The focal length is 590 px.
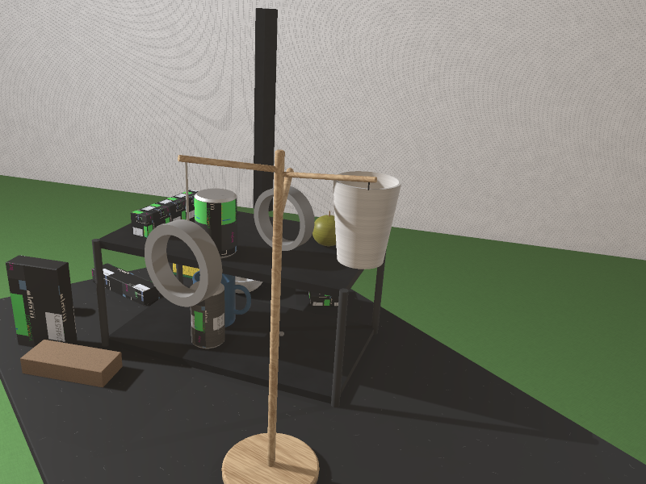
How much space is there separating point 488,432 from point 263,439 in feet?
1.240

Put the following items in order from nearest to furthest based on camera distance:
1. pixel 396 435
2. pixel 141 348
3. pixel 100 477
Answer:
pixel 100 477, pixel 396 435, pixel 141 348

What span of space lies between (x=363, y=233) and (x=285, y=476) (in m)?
0.405

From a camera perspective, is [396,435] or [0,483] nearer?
[396,435]

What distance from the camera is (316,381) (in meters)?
1.068

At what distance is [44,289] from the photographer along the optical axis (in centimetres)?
109.2

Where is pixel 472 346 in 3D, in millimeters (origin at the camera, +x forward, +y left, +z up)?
(2804, -716, -500)

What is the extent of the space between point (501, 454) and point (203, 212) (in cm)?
63.1

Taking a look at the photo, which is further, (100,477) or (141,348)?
(141,348)

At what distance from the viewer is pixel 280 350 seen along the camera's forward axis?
1.160 meters

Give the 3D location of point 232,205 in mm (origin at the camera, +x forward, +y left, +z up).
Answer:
(1019, 156, 64)

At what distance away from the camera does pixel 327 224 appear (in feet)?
3.583

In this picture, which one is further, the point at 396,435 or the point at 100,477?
the point at 396,435

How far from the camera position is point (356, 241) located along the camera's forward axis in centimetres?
67.9

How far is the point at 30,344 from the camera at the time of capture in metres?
1.146

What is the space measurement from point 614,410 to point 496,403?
1.644 meters

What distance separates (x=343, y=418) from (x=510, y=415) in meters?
0.298

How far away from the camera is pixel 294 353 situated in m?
1.152

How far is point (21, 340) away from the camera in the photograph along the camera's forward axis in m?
1.148

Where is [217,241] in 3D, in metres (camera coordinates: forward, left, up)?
(1.024, 0.184, 0.001)

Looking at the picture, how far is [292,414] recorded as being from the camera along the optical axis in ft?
3.290

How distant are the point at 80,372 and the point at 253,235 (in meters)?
0.397

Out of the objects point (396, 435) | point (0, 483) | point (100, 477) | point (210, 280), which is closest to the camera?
point (210, 280)
